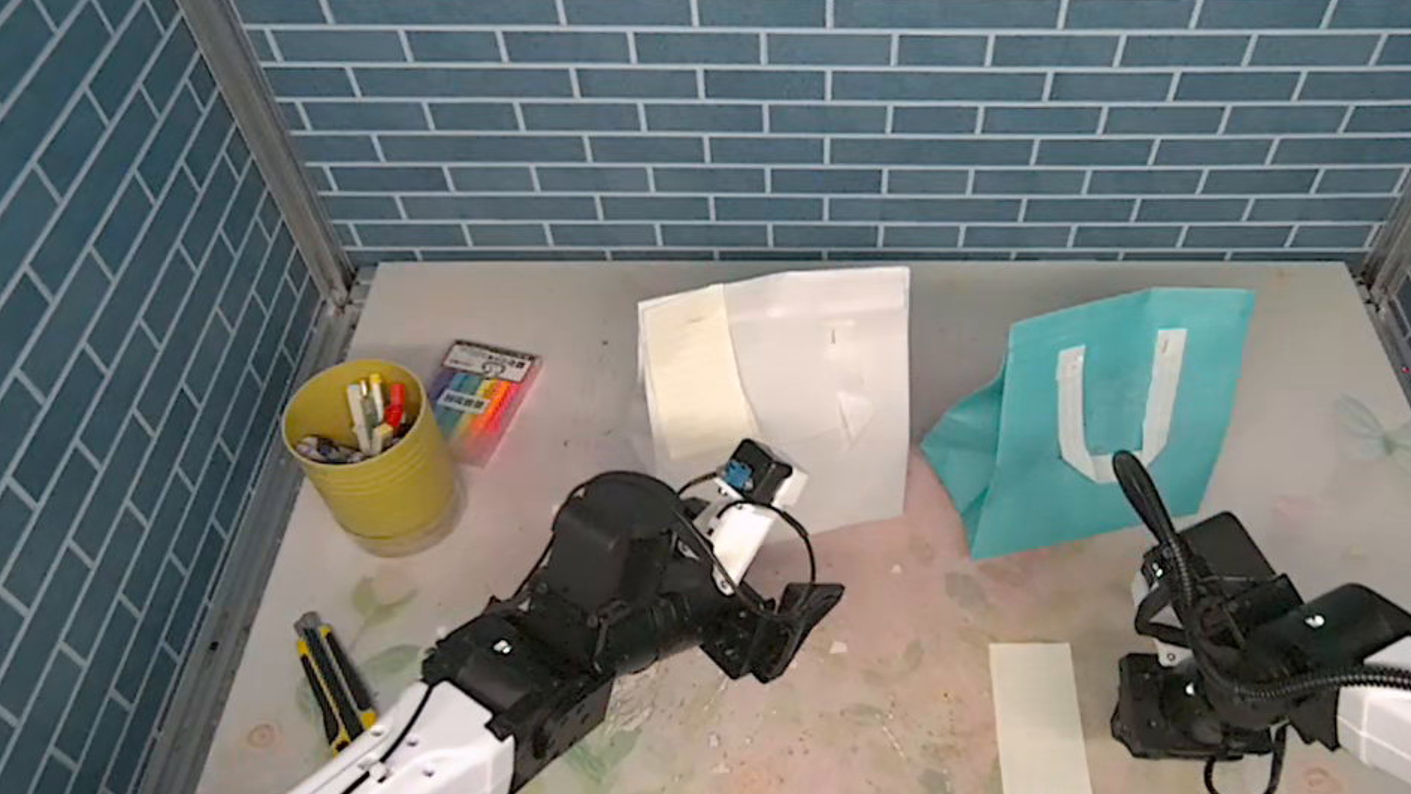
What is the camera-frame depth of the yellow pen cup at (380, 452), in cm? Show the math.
Opposite edges: (315, 365), (444, 540)
Actual size ≈ 18.9 cm
Size in the image = √((444 − 315)² + (540 − 365)²) = 217 px
Focal length ≈ 1100 px
Distance = focal length × actual size / size in the image = 1100 × 18.9 / 217 = 95.8 cm
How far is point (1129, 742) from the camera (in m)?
0.75
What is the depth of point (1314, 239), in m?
1.24
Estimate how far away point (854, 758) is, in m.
0.89
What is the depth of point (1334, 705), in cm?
57.8
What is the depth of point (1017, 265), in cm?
125.4
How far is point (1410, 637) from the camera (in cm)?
58.5
